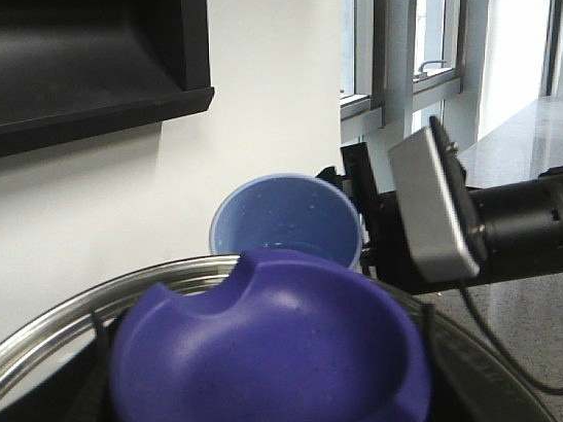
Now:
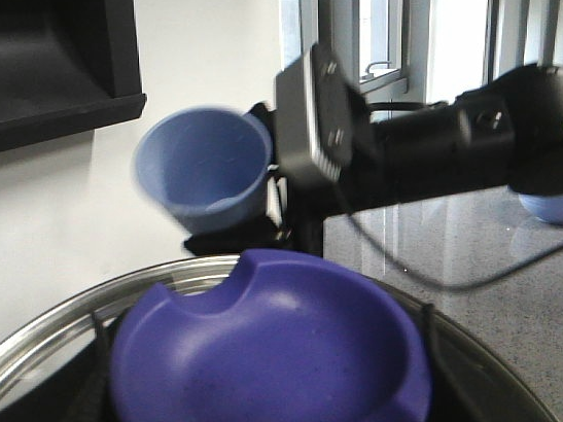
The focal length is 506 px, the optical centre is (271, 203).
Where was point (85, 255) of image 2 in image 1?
[149, 242]
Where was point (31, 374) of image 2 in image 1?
hidden
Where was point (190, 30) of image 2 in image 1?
[254, 26]
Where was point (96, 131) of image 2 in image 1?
[164, 122]
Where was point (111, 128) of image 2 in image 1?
[179, 120]
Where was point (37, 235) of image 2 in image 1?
[107, 220]
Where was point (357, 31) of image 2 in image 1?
[413, 30]
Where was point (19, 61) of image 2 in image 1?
[100, 53]
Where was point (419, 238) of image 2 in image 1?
hidden
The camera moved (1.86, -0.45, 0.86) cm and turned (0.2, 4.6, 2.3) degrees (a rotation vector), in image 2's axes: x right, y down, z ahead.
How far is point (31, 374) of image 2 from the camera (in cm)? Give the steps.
In image 1: hidden, so can't triangulate
Estimated depth ~ 16.7 cm
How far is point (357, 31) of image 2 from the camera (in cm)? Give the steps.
In image 1: (413, 30)
Lens distortion: small
Without the rotation = (413, 30) rotated by (-0.2, -4.6, -2.3) degrees = (363, 30)
Parallax in x = 363 - 357 = 6 px, too small to triangulate
Estimated depth ~ 172.2 cm
